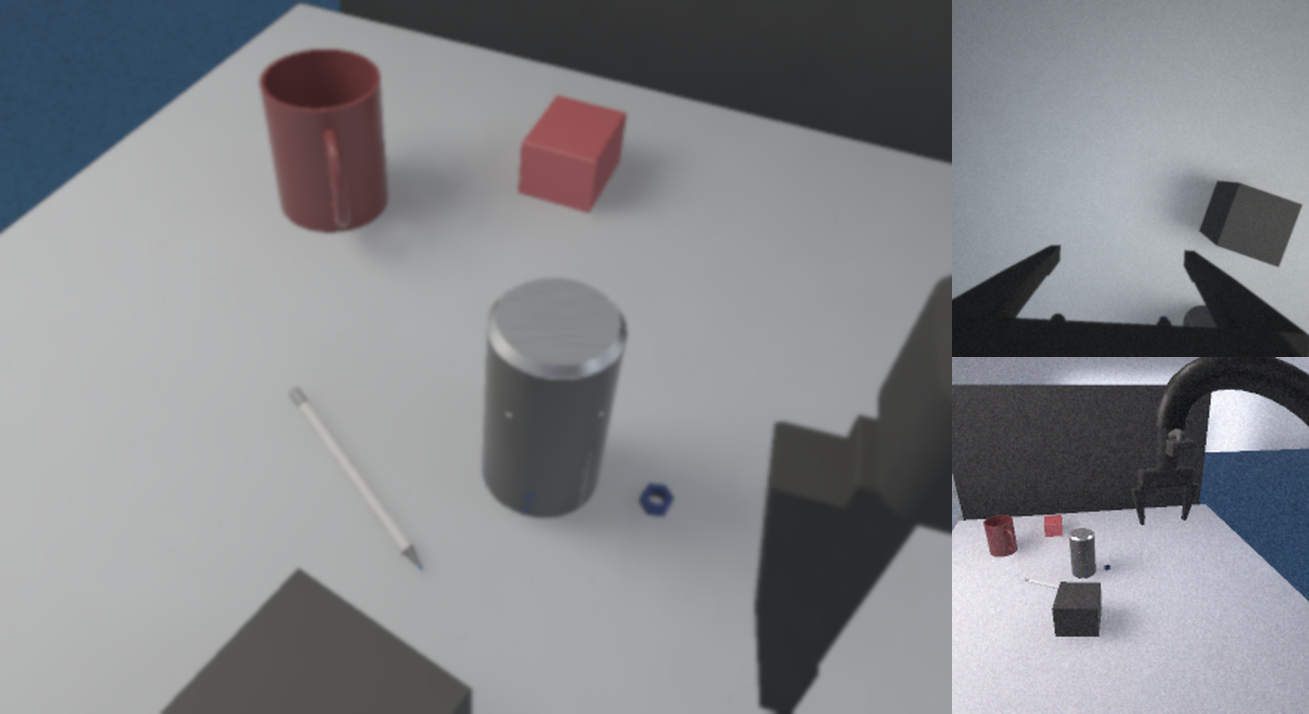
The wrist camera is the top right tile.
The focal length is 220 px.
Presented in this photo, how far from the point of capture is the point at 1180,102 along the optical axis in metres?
0.369

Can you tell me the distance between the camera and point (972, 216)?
37.3cm

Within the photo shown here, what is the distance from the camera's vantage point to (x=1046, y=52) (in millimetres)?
365

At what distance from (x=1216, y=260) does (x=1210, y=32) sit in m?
0.387

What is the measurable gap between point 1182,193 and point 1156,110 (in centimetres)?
14.9

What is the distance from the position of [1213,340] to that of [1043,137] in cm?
37.3

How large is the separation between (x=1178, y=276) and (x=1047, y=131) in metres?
0.337

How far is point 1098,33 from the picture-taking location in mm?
365

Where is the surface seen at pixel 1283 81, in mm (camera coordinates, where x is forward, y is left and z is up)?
(369, -256, 162)

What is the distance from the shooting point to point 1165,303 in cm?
37.9

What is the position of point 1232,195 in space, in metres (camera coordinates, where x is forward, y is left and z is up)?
(0.305, -0.141, -0.024)

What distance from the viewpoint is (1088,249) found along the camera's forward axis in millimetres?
376

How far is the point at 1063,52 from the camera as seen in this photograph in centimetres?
36.5

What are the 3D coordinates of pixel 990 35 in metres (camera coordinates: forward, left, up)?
(0.364, 0.238, 0.242)

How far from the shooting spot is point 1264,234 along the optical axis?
300 millimetres

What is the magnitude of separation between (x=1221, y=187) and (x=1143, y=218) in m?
0.138

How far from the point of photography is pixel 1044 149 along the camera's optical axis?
37.0 centimetres

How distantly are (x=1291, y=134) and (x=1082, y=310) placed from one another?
0.468 meters
